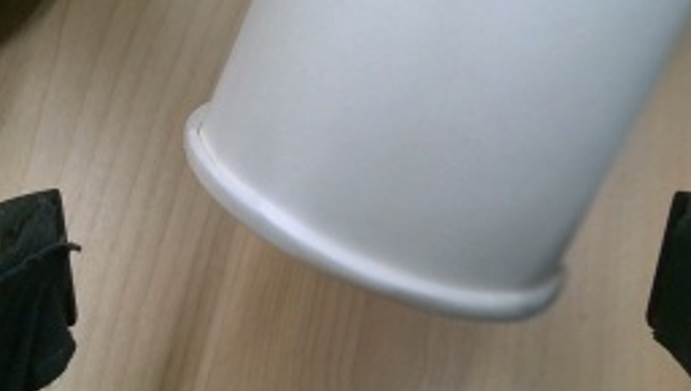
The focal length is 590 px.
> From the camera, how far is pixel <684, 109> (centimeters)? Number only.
23.7
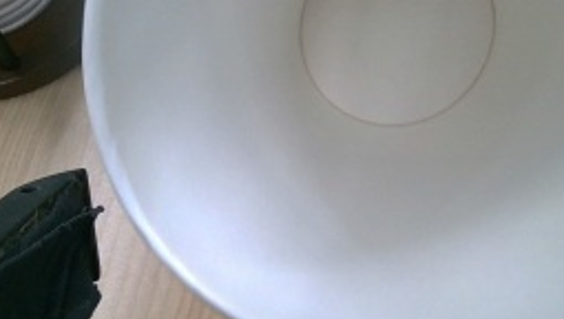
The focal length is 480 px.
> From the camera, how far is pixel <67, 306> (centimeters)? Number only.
8.0
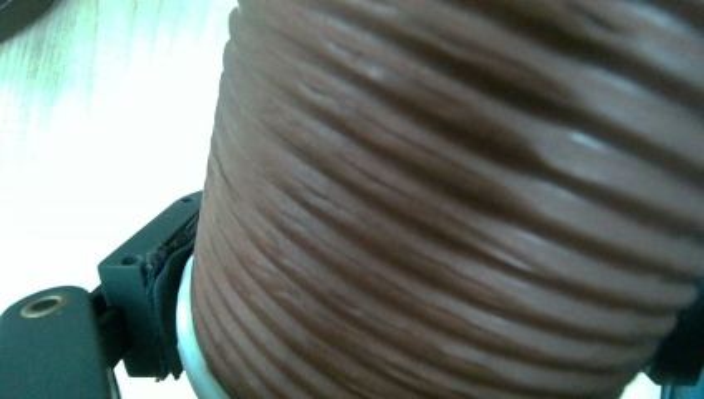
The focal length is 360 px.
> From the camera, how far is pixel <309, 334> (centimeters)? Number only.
4.9
